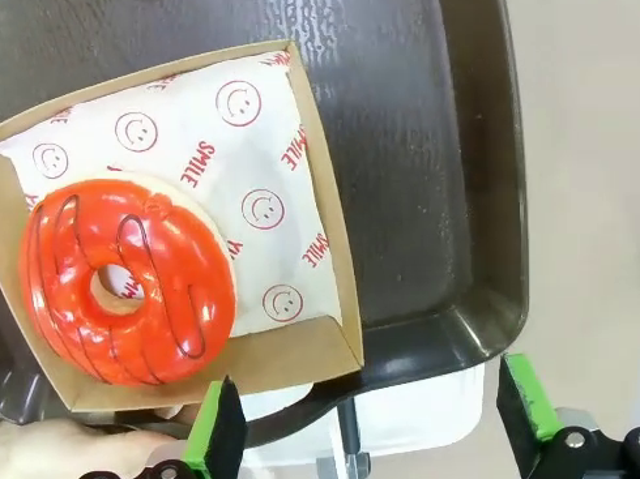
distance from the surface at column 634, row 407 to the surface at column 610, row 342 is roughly 14.4 cm
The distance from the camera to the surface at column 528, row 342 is 47.6 cm.
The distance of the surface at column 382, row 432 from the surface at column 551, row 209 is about 30.0 cm.
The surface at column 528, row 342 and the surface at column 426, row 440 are 15.6 cm apart.
